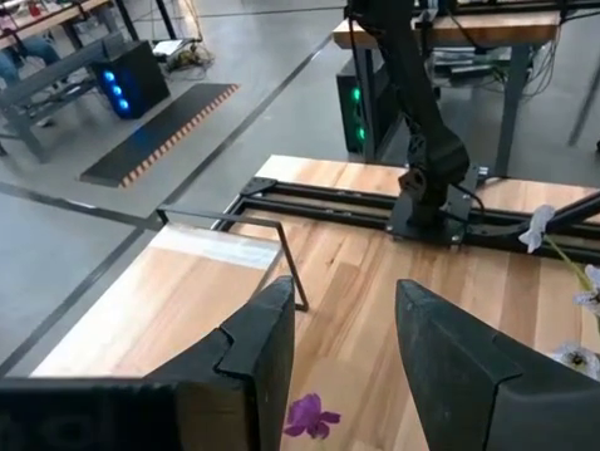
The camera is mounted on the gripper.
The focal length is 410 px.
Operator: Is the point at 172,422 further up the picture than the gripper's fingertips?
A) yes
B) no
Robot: B)
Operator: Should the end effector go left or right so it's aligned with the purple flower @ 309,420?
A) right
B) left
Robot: B)
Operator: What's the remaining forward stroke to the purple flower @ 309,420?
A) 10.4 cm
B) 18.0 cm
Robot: A)
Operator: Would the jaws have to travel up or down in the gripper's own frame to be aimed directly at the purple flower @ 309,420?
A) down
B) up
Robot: A)
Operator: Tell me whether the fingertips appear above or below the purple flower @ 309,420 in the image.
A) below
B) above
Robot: B)
